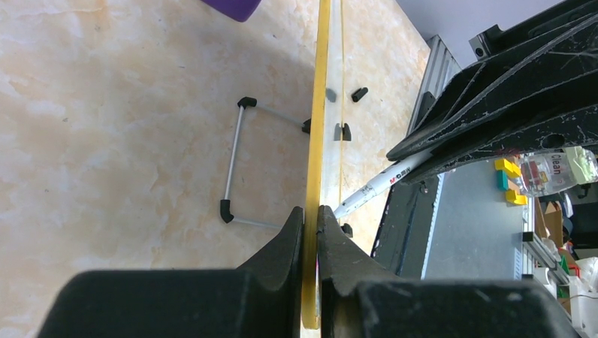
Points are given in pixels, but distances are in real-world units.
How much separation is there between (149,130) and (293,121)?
187 mm

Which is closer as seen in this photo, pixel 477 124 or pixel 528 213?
pixel 477 124

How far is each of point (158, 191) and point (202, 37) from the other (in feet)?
0.640

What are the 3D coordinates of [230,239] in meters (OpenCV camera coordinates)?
(-0.075, 0.078, 0.358)

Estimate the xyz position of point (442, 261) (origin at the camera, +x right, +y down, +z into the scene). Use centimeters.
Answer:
(26.6, 17.3, 59.0)

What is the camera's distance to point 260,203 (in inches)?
15.37

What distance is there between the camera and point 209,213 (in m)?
0.350

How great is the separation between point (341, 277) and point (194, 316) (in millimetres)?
46

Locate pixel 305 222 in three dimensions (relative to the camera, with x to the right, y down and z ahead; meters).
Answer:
(0.002, 0.019, 0.116)

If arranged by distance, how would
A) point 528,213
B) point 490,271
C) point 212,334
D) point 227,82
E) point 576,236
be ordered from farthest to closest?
point 576,236, point 528,213, point 490,271, point 227,82, point 212,334

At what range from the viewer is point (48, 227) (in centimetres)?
26.7

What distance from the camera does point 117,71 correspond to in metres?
0.327

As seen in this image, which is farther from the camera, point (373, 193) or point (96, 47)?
point (96, 47)

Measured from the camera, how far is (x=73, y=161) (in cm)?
28.8

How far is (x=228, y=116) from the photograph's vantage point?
15.42 inches

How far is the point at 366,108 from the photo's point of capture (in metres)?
0.564

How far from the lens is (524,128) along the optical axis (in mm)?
157

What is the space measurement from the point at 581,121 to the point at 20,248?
1.213 ft

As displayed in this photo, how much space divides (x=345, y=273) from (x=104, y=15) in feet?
1.229

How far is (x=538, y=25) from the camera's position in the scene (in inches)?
6.44

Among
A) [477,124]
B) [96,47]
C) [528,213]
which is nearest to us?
[477,124]

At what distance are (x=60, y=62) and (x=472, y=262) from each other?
0.742 m

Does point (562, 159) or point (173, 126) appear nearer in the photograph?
point (173, 126)
